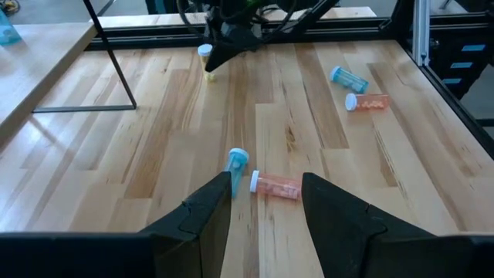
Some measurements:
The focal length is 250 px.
Horizontally, the bluish bottle at x=237, y=162 is offset from the gripper to the left.
The camera sees the bluish bottle at x=237, y=162 at a depth of 32.6cm.
For the fingertips to be even with the white cap at x=255, y=177, the arm must advance 17.0cm.
The horizontal offset in the image from the tool tip to the white cap at x=255, y=177 is 0.3cm to the left.
